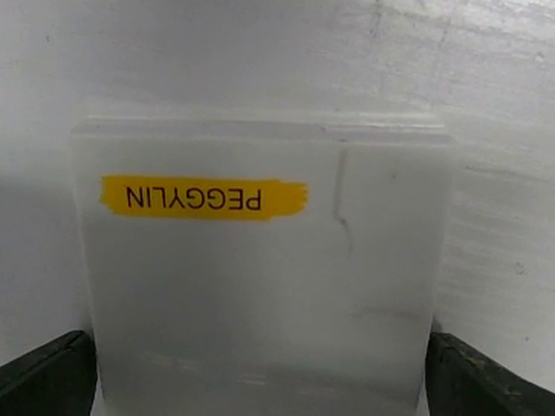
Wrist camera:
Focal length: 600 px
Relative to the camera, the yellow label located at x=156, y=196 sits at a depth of 118 millimeters.
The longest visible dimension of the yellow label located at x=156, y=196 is 40 millimeters.
